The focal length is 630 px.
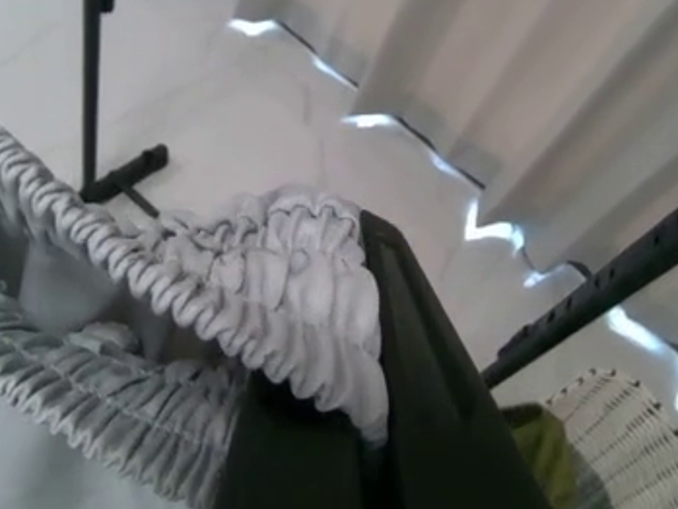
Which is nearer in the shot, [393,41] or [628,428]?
[628,428]

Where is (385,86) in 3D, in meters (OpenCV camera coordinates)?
(0.108, -0.401, 1.520)

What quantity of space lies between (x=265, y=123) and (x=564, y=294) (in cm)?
79.9

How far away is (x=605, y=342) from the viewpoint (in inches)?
57.58

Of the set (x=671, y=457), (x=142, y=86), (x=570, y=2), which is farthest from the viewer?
(x=142, y=86)

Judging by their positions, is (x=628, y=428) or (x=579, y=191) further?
(x=579, y=191)

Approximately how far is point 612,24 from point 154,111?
0.94 meters

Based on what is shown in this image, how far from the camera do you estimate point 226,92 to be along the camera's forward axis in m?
1.49

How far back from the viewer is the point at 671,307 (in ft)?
4.71

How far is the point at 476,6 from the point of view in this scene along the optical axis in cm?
132.7

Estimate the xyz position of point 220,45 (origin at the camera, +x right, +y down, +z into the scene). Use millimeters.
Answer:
(-301, -527, 1572)

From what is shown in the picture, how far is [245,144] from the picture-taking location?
4.676 feet

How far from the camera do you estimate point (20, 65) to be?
4.347 feet

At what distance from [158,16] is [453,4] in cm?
72.8

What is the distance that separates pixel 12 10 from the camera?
1401 mm

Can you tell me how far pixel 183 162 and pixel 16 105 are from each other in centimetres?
36.4

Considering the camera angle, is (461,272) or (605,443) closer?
(605,443)

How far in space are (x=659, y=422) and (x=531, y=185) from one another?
70.2cm

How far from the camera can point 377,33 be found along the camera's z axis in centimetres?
150.6

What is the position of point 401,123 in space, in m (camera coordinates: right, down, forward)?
(0.153, -0.331, 1.613)

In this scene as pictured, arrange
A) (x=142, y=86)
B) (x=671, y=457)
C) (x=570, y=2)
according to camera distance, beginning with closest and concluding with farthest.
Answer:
(x=671, y=457)
(x=570, y=2)
(x=142, y=86)

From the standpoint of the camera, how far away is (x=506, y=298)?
1.44 meters

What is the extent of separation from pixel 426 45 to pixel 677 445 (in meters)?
0.97
